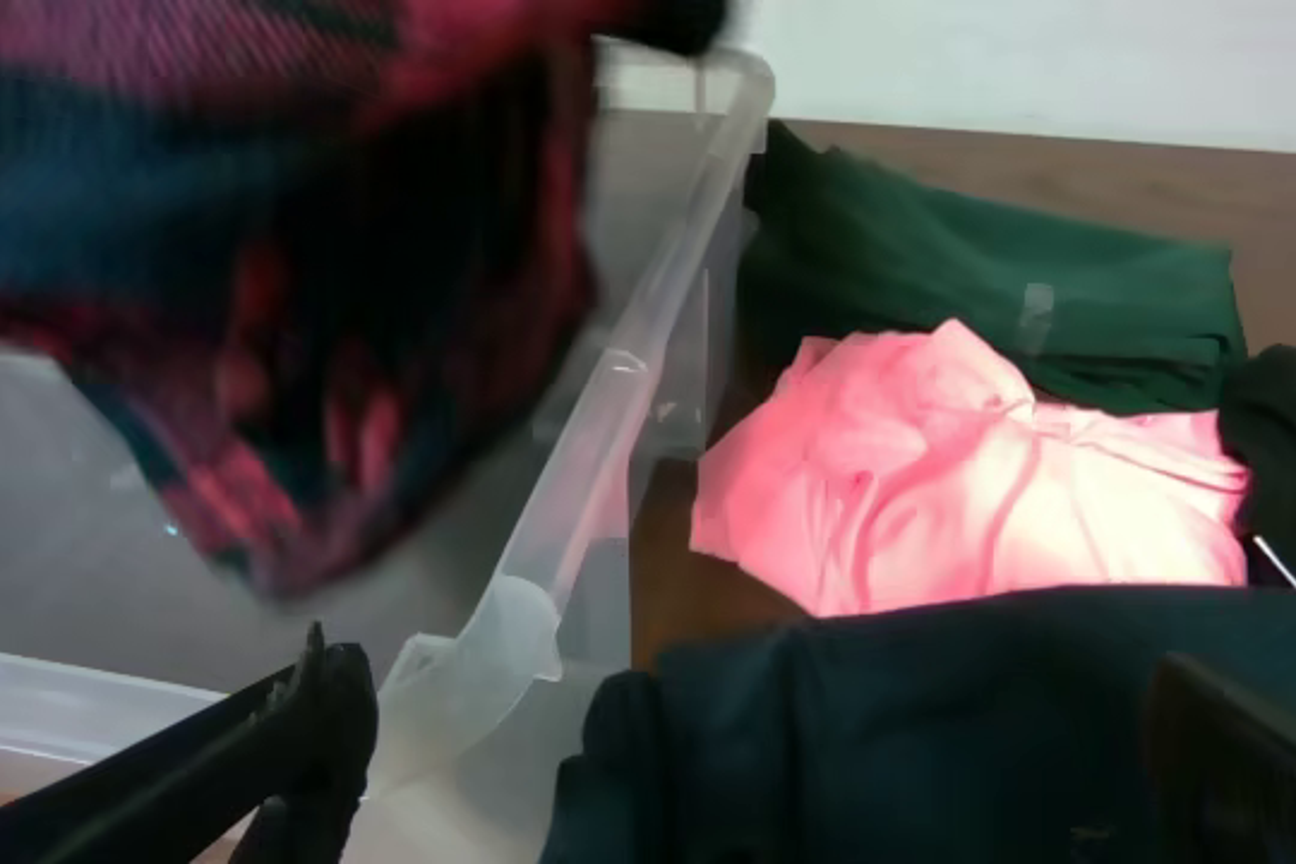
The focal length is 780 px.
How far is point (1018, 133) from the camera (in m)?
0.569
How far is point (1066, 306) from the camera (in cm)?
34.0
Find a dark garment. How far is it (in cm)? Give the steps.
Location: (884, 253)
Endpoints: (756, 238), (1227, 371)
Apparent size = √((1227 - 756)² + (371 - 238)²) = 489 px
True size ≈ 21.3 cm
Distance from the camera = focal length · true size / apparent size = 780 · 21.3 / 489 = 34.0 cm
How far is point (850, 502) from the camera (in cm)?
26.4
